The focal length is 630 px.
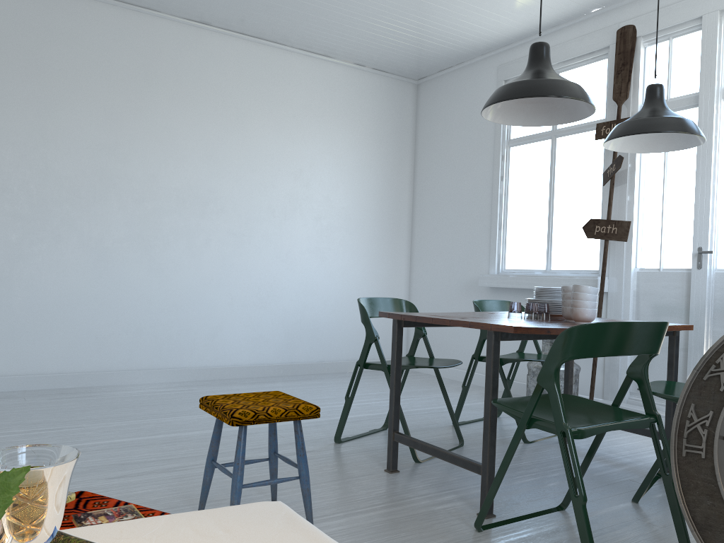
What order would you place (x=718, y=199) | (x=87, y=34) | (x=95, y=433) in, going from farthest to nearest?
(x=87, y=34) → (x=718, y=199) → (x=95, y=433)

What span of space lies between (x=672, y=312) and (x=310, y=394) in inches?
128

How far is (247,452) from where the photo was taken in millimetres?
3941

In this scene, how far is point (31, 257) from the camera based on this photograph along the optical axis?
5.64 meters

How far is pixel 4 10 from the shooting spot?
18.0ft

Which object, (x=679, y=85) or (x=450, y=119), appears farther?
(x=450, y=119)

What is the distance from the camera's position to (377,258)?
7.73 metres

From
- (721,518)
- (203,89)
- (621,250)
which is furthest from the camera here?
(203,89)

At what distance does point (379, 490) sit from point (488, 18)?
4.67m

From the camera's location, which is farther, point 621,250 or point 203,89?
point 203,89

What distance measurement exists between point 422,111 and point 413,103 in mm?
177

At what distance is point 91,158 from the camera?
5.90m

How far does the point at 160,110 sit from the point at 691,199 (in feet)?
16.1

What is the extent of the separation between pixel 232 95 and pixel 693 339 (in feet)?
16.3

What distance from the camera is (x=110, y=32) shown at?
5962mm

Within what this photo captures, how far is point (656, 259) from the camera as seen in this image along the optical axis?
17.4ft

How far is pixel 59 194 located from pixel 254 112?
2185 mm

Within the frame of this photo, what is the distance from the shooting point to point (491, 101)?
357cm

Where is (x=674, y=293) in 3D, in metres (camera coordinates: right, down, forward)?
(2.56, 0.08, 5.14)

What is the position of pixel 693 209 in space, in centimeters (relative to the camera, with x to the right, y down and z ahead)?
(266, -59, 504)

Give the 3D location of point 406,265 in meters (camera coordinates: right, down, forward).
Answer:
(0.57, -0.22, 7.98)

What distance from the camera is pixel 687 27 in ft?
16.7
